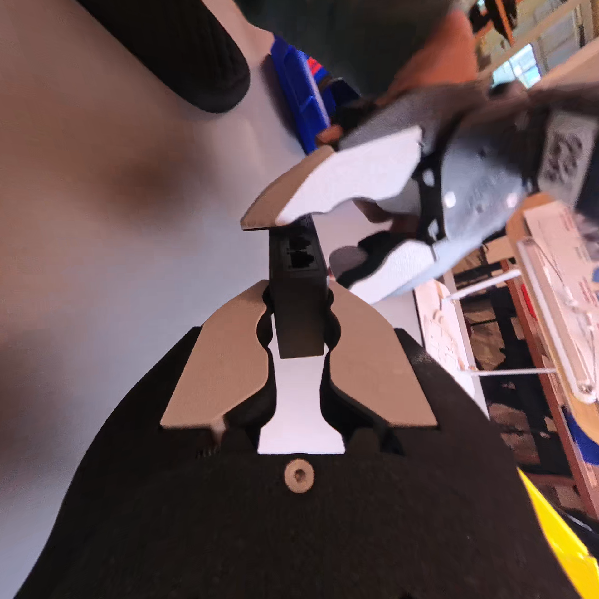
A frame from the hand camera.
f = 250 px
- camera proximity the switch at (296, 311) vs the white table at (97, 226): The switch
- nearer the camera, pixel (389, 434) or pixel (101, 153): Pixel (389, 434)
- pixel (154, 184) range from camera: 19.6 centimeters
